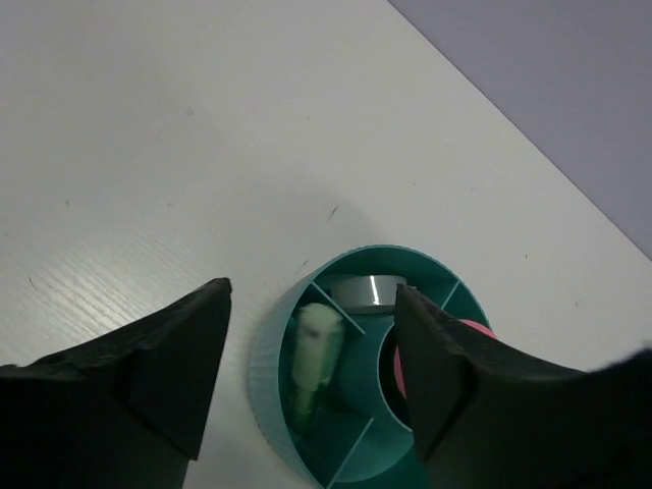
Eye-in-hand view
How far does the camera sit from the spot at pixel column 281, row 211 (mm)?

Around 329 millimeters.

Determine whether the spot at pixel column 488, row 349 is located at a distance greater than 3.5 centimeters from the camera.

yes

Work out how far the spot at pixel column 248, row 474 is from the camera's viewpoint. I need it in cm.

Depth: 26.3 centimeters.

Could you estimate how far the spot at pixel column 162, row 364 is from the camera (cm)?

9.1 centimeters.

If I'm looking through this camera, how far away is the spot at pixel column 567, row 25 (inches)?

It's 15.2 inches away.

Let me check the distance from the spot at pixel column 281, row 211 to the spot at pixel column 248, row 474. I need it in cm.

My estimate is 19.2 centimeters.

